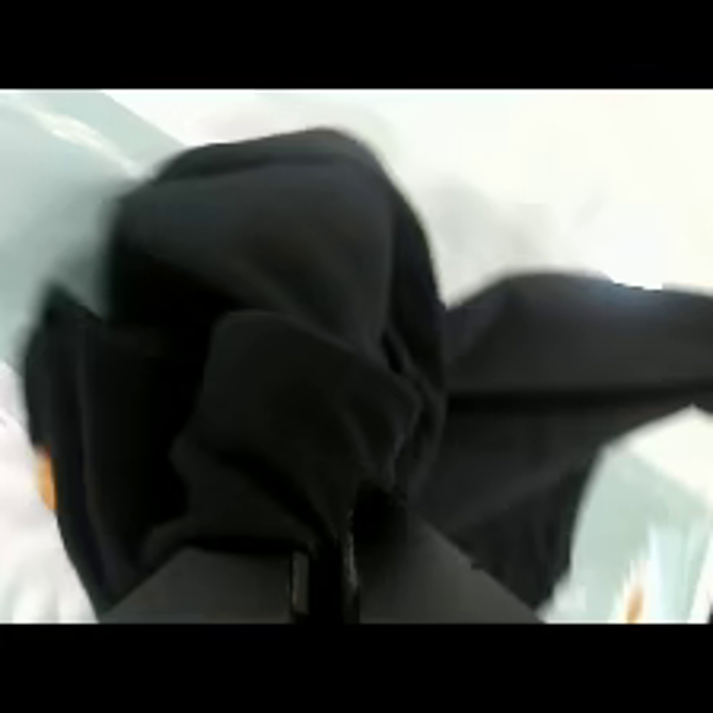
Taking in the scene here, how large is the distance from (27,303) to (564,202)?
380mm

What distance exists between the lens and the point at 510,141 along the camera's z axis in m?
0.468

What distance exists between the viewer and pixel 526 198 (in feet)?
1.604

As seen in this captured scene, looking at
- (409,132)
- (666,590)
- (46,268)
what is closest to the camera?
(46,268)

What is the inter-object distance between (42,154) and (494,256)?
28.8 centimetres

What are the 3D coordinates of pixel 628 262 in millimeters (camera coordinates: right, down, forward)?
(236, -85, 608)

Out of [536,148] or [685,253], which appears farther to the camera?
[685,253]

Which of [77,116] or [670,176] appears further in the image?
[670,176]

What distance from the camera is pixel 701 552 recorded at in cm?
84.7

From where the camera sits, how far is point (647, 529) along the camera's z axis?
72.3cm

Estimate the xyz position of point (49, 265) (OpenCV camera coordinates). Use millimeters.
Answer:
(-101, -37, 274)

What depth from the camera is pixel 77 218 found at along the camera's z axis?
0.279 meters

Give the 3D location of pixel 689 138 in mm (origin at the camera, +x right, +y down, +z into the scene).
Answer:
(309, -200, 661)

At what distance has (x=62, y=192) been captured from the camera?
27.3 centimetres

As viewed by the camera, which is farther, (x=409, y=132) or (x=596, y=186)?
(x=596, y=186)

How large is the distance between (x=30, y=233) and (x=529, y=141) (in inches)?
13.02

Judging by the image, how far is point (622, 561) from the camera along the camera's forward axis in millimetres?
687

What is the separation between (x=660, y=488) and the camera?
28.55 inches

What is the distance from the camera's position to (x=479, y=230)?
17.96 inches

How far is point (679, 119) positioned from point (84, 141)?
1.783ft

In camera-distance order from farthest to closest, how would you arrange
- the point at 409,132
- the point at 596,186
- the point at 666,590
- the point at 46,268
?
the point at 666,590, the point at 596,186, the point at 409,132, the point at 46,268

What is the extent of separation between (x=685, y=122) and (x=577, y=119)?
0.628 ft

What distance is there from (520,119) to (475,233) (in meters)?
0.083
